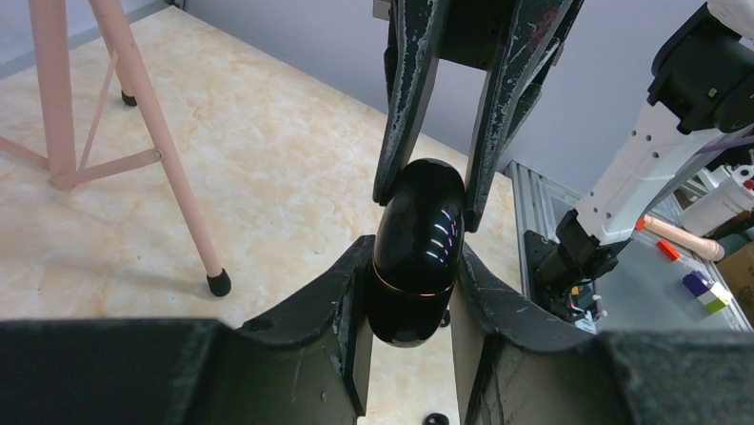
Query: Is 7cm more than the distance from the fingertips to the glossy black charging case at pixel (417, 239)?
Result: yes
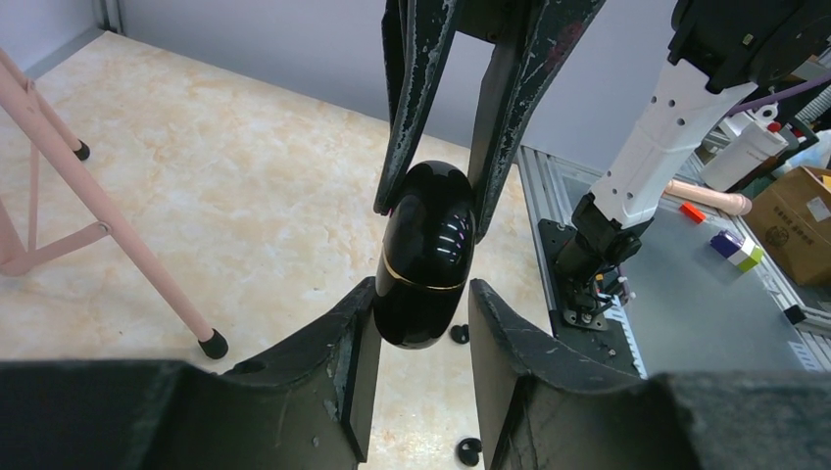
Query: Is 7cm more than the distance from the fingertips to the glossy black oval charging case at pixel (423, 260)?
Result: yes
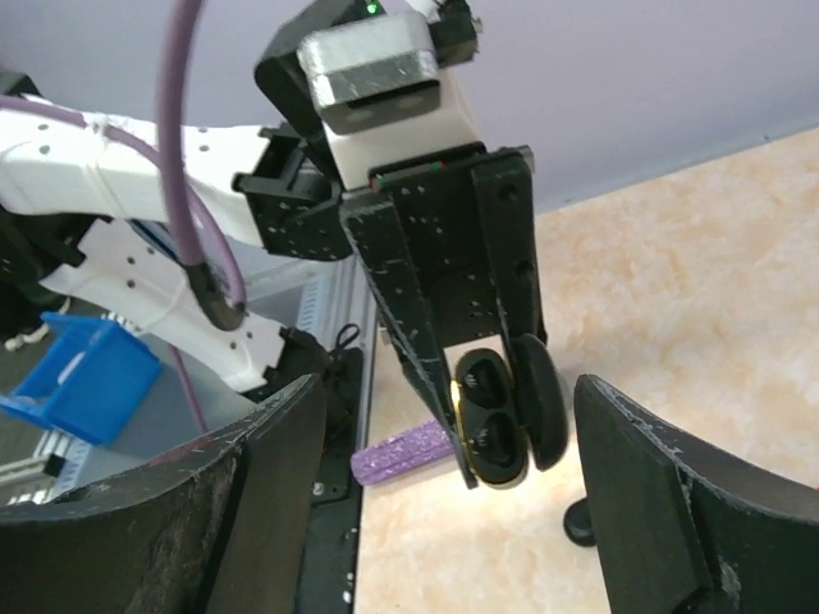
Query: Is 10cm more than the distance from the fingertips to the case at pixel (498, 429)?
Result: yes
